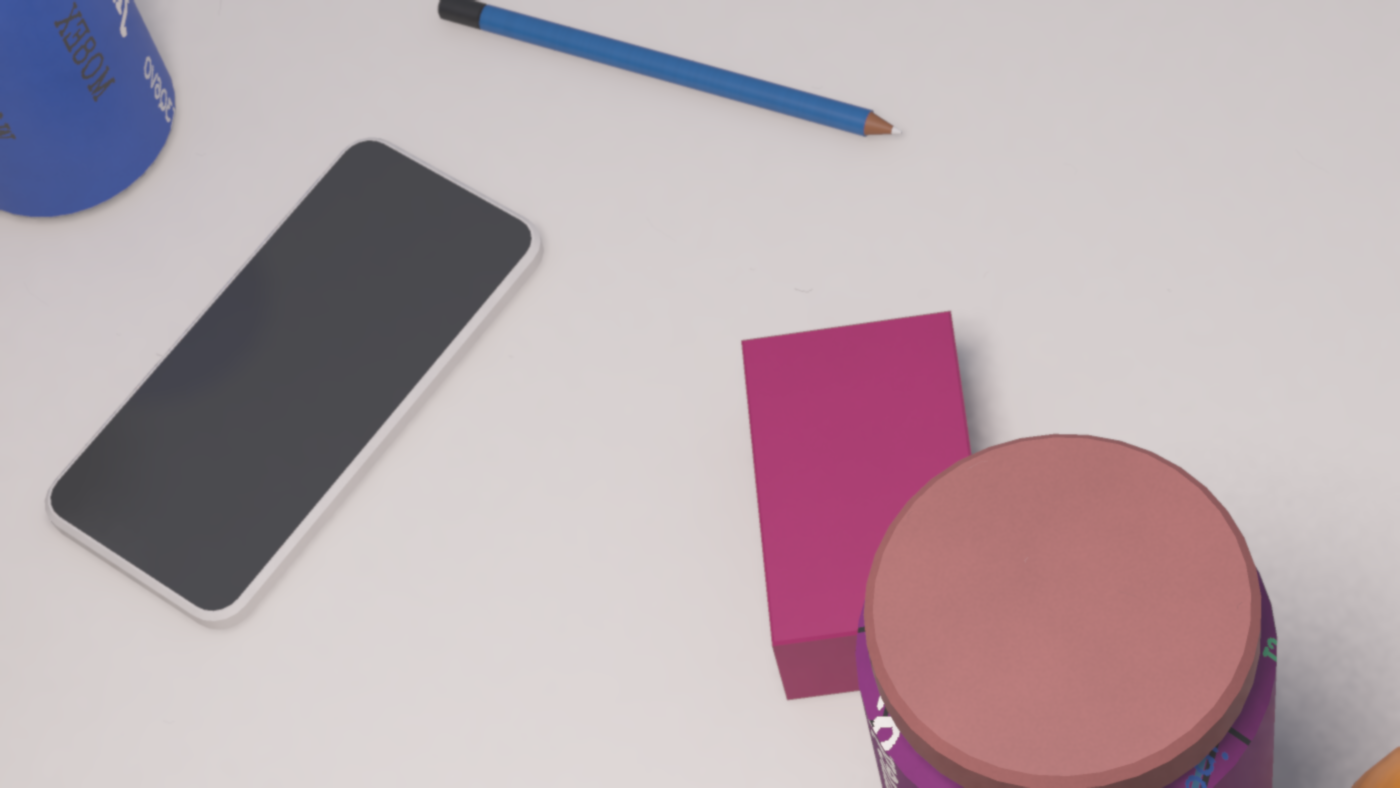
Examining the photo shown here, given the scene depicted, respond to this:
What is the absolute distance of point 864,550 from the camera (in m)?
0.778

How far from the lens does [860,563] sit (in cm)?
77.7

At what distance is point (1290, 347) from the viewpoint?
0.828 meters

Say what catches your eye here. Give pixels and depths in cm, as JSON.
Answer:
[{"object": "phone", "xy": [293, 381], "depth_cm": 85.5}, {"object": "jar", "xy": [1067, 628], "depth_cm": 62.8}]

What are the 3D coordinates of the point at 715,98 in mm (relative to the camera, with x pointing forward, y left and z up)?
(893, -4, 82)

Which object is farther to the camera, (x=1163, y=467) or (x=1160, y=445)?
(x=1160, y=445)

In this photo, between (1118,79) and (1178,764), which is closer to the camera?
(1178,764)

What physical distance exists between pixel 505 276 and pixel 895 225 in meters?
0.106

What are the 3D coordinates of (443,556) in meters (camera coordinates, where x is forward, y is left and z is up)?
(0.832, 0.067, -0.042)

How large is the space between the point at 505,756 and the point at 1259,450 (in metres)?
0.206

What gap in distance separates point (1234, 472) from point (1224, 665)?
0.199 metres

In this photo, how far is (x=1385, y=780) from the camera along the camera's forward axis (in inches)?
27.63

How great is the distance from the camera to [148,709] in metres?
0.822

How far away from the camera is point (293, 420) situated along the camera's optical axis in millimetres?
849

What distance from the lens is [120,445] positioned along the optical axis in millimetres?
853

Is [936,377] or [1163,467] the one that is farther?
[936,377]

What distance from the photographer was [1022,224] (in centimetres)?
85.8

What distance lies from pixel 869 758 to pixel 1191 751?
18.0 centimetres
